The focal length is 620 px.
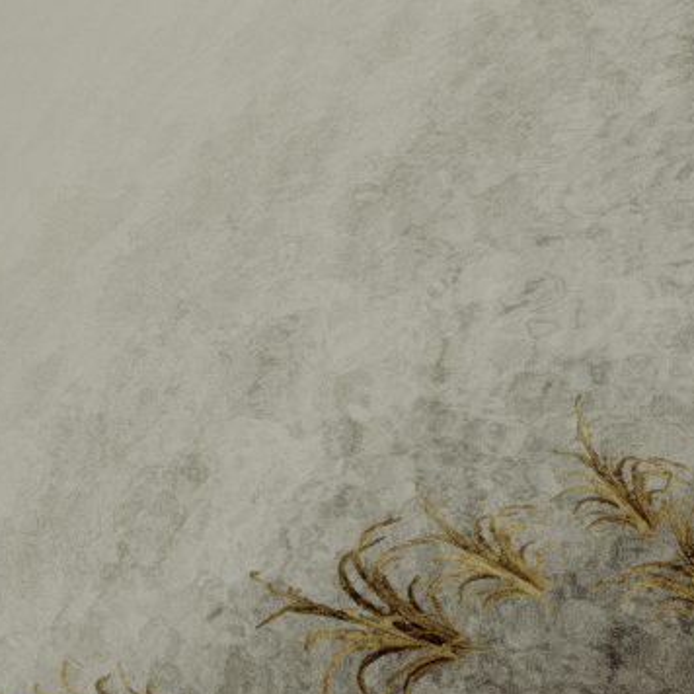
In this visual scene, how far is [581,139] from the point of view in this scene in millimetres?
5638

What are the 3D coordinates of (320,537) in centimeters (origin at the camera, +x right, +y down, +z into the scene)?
(-20, 158, 506)

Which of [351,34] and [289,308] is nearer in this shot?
[289,308]

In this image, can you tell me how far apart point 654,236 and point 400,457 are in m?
2.59

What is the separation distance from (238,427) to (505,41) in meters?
5.22

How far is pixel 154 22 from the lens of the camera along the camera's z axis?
61.2ft

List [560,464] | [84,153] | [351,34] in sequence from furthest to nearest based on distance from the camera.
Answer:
[84,153] → [351,34] → [560,464]

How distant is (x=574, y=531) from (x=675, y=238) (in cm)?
232

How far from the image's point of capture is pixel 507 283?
528cm

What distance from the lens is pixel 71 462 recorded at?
328 inches

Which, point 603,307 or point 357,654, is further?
point 603,307

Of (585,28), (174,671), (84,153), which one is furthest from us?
(84,153)

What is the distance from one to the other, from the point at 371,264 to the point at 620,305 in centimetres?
282

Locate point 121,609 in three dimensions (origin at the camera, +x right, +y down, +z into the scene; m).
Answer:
(-2.17, 2.59, 6.15)

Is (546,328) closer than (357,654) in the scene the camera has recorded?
No

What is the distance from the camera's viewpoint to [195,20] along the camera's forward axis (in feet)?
52.5

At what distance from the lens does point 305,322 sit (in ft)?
22.3

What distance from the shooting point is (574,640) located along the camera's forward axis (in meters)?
3.39

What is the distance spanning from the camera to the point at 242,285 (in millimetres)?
8012

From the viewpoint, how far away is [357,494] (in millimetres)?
5071

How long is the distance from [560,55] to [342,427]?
174 inches

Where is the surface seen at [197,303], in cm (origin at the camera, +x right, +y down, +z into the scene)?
(-189, -53, 848)

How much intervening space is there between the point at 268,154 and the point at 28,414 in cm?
529
